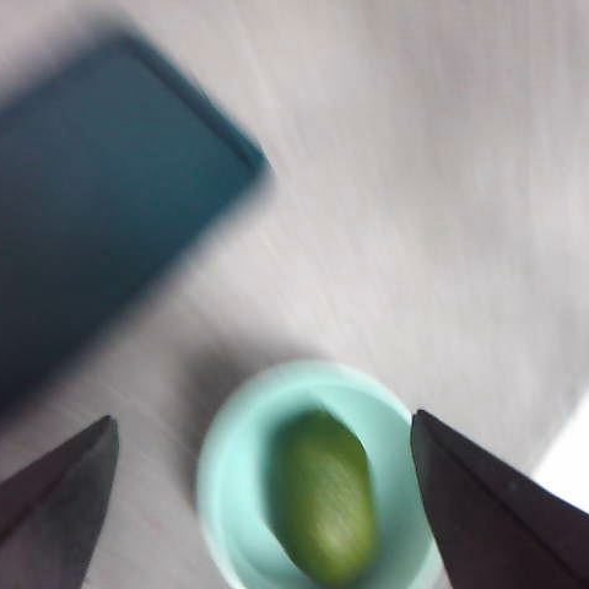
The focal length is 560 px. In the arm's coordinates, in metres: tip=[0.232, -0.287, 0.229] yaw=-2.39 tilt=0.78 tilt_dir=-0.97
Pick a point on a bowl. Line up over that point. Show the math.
Bowl: at (248, 552)
Going straight down, the gripper lands at: (216, 495)
Gap right in the image ~ 0.018 m
Gap up in the image ~ -0.029 m
Image right, in the arm's axes = (cos(yaw), sin(yaw)) = (cos(-2.39), sin(-2.39)) = (-0.731, -0.683)
Image up, in the arm's axes = (-sin(yaw), cos(yaw)) = (0.683, -0.731)
Move = gap right * image right + gap up * image up = 0.018 * (-0.731, -0.683) + (-0.029) * (0.683, -0.731) = (-0.033, 0.009) m
Goal = tip + move = (0.232, -0.287) + (-0.033, 0.009) = (0.199, -0.278) m
Length of the move = sqrt((-0.033)**2 + 0.009**2) = 0.034 m
Lined up to begin with (within 0.02 m)? 0.034 >= 0.02, so no
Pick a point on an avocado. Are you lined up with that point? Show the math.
Avocado: at (324, 527)
Going straight down, the gripper lands at: (216, 495)
Gap right in the image ~ 0.052 m
Gap up in the image ~ -0.018 m
Image right, in the arm's axes = (cos(yaw), sin(yaw)) = (cos(-2.39), sin(-2.39)) = (-0.731, -0.683)
Image up, in the arm's axes = (-sin(yaw), cos(yaw)) = (0.683, -0.731)
Move = gap right * image right + gap up * image up = 0.052 * (-0.731, -0.683) + (-0.018) * (0.683, -0.731) = (-0.050, -0.022) m
Goal = tip + move = (0.232, -0.287) + (-0.050, -0.022) = (0.182, -0.309) m
Length of the move = sqrt((-0.050)**2 + (-0.022)**2) = 0.055 m
Lined up (within 0.02 m)? 0.055 >= 0.02, so no
